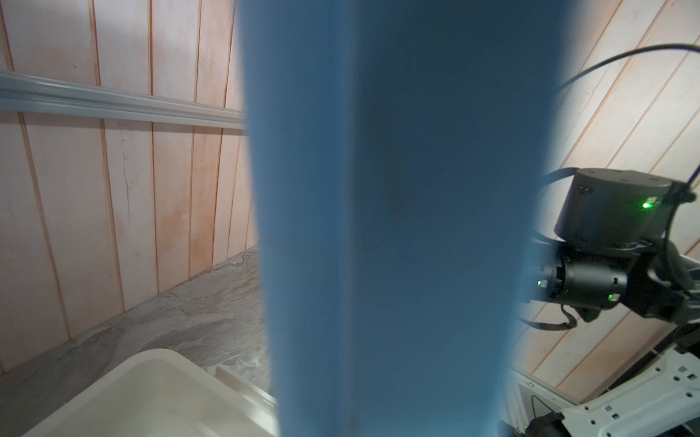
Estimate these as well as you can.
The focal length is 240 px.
the spot at (196,226) rearward offset from the spot at (140,61) (centimeters):
20.4
the spot at (628,75) camera distance (centimeters):
51.0
the spot at (153,149) distance from the spot at (140,61) (centimeters):
12.4
camera-to-spot at (231,270) distance (centimeters):
66.5
distance from camera to the spot at (153,149) (centimeters):
41.9
